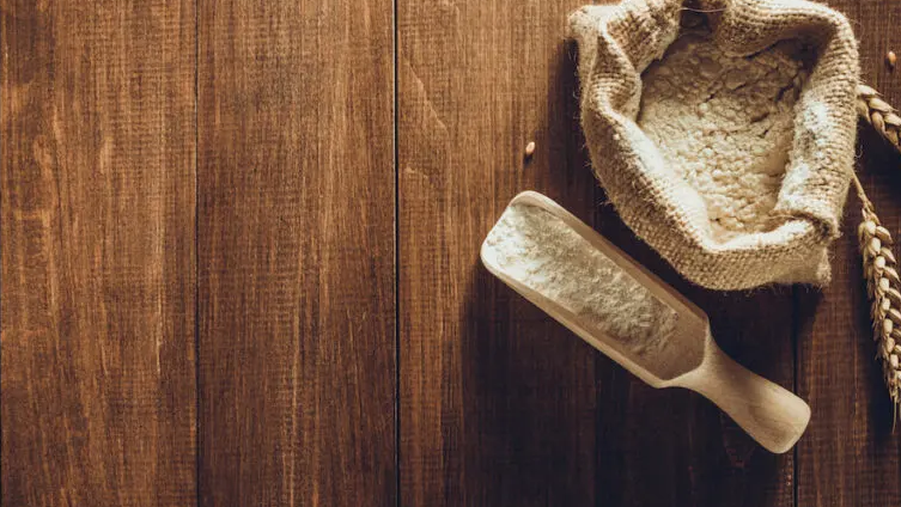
[request] Along whichever side is longest, how long is the wooden scoop?
[reply] approximately 18.4 centimetres
[request] the wooden scoop handle, width
[reply] approximately 2.6 centimetres
[request] What does the wooden scoop measure across?
[reply] approximately 4.6 centimetres
[request] I want to know how far the burlap sack is from the camera.
[reply] approximately 43.4 centimetres
[request] Camera-to-wheat stalk at <884, 303> range?
[reply] approximately 45.1 centimetres
